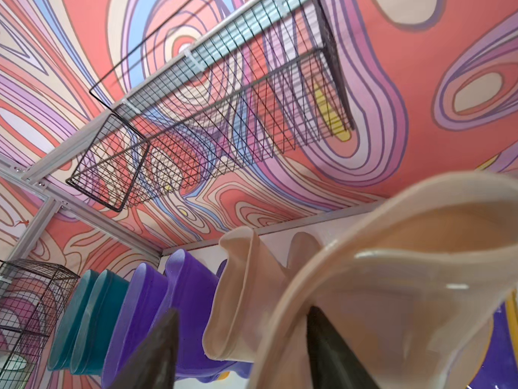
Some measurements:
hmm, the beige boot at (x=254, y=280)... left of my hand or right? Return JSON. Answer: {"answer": "right"}
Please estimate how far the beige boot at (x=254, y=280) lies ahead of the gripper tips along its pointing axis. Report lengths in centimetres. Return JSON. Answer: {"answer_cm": 18}
